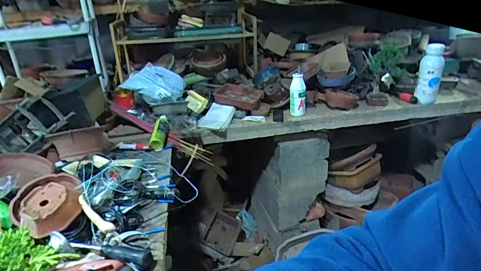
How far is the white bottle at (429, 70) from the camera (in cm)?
107.3
